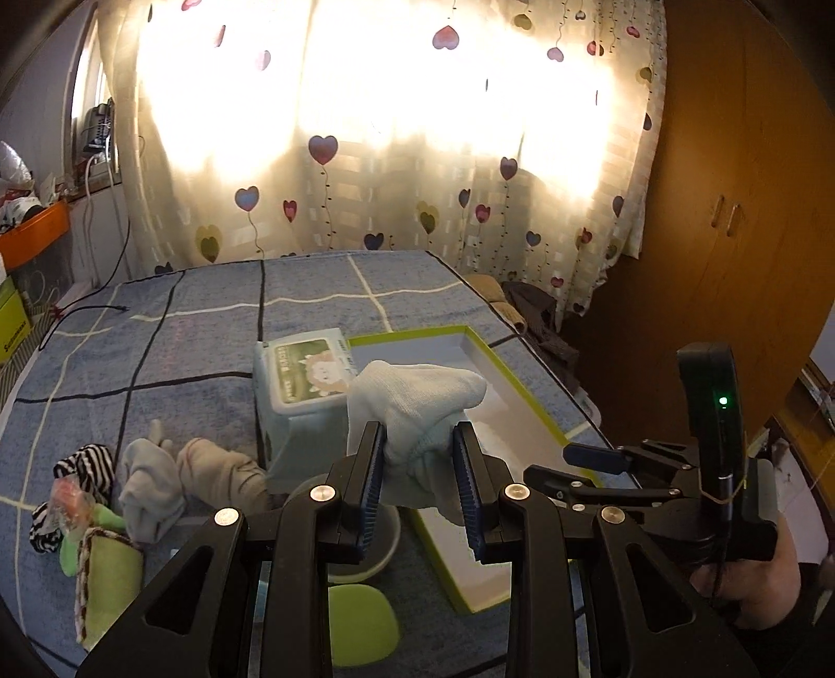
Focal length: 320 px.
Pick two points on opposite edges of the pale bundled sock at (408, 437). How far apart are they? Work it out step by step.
True size ≈ 5.9 cm
Edge pixels: (397, 505), (422, 364)
Size in the image = √((422 − 397)² + (505 − 364)²) = 143 px
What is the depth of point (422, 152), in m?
0.593
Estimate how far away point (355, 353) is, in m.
0.340
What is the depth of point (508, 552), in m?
0.064
